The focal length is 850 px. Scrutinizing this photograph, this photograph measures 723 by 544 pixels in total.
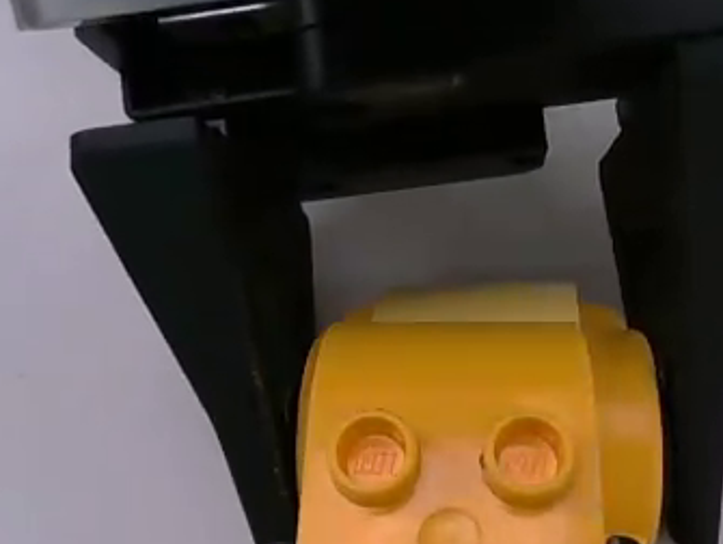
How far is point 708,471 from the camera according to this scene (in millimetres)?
123

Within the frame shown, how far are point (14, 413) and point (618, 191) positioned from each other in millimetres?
128

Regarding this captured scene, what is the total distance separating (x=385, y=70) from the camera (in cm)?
11.3

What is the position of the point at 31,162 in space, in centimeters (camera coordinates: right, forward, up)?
(-8.3, 22.2, 2.8)

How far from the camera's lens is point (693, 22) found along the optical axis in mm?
106

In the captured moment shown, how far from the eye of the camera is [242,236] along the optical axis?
122 millimetres

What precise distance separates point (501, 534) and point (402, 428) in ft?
0.049

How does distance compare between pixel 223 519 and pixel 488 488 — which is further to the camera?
pixel 223 519

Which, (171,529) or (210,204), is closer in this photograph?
(210,204)

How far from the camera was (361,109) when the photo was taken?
0.125 m

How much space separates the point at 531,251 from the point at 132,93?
97mm

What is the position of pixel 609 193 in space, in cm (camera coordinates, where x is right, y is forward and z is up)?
(4.5, 15.0, 1.4)

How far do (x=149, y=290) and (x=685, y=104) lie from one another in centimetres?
7.7

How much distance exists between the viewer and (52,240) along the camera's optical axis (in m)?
0.205

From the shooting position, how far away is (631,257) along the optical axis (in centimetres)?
14.0

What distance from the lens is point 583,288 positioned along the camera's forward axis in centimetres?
17.6

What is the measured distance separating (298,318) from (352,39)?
6.0cm

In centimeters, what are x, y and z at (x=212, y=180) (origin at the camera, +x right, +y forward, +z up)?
(-2.0, 11.6, 1.2)

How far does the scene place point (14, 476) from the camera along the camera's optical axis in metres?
0.171

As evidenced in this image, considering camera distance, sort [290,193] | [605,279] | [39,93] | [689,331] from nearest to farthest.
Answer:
[689,331], [290,193], [605,279], [39,93]

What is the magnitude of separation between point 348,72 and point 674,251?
0.166 ft

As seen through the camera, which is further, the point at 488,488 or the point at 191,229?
the point at 191,229

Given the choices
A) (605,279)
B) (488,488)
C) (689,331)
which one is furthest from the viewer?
(605,279)
